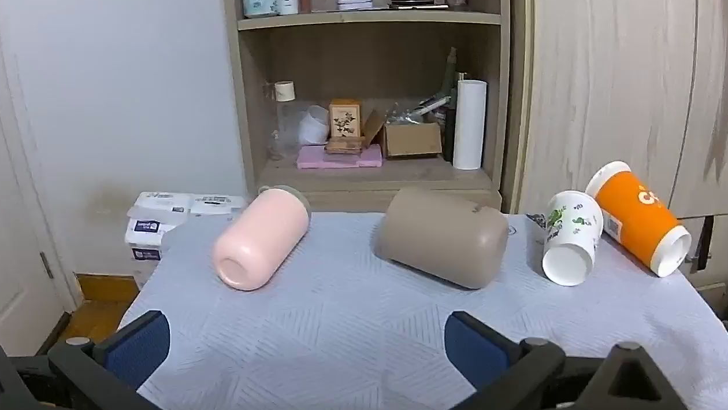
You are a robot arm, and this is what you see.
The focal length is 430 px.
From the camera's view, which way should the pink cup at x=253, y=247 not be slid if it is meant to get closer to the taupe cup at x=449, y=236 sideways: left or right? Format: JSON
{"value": "left"}

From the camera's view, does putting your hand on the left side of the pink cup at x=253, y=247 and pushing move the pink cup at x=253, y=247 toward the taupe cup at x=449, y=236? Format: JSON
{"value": "yes"}

